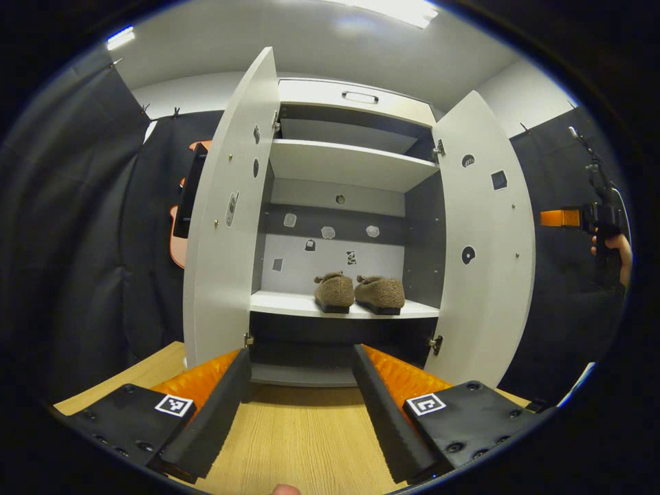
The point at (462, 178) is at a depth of 47.2 centimetres.
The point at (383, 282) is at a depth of 47.7 centimetres.
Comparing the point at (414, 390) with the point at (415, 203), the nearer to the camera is the point at (414, 390).
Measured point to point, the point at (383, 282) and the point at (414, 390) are 40.0 centimetres apart.
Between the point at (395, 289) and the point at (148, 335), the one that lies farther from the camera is the point at (148, 335).
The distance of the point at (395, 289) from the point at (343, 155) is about 41.8 centimetres.
